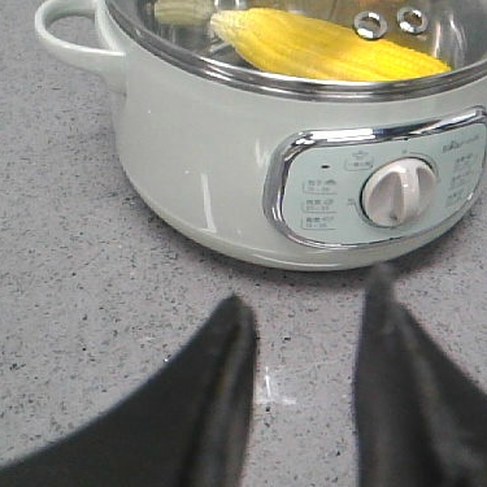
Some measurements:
Verify: width of the knob at (399, 188) > 0.9 inches? Reply YES or NO.
Answer:
YES
The corn at (281, 42) or the pot, which one's closer?
Answer:
the pot
